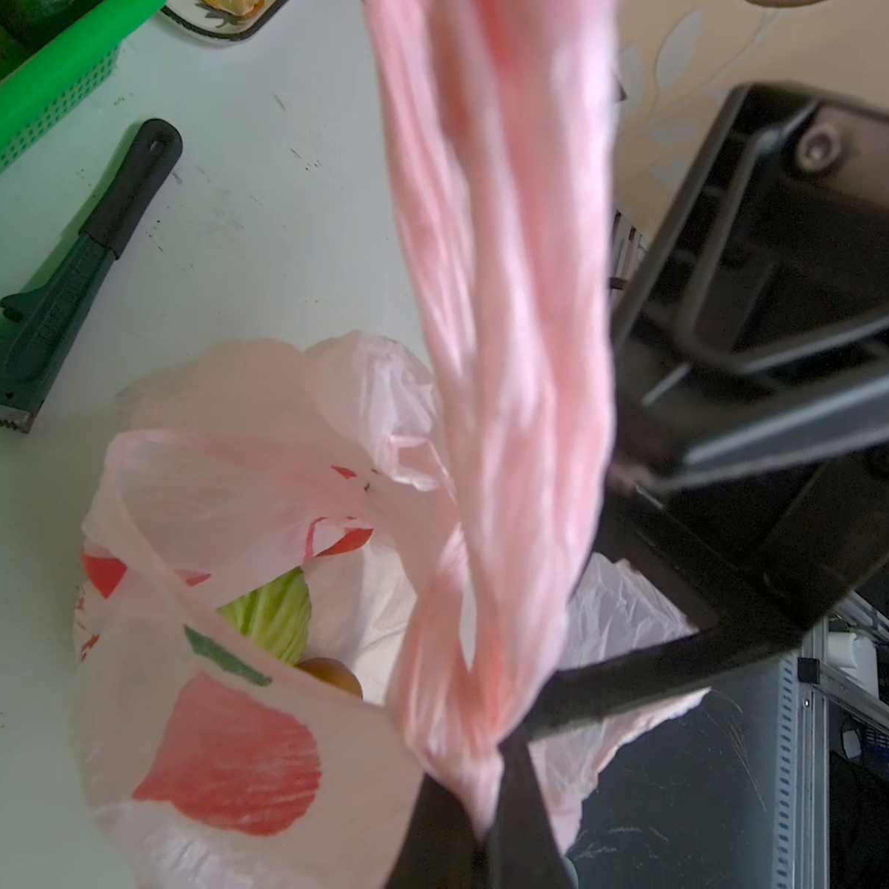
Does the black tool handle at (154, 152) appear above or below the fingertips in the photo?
Above.
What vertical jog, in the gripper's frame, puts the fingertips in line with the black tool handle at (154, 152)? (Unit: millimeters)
103 millimeters up.
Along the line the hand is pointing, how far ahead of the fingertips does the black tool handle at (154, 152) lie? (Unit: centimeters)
Approx. 34.1 centimeters.
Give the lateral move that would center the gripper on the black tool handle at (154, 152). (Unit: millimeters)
227 millimeters left.
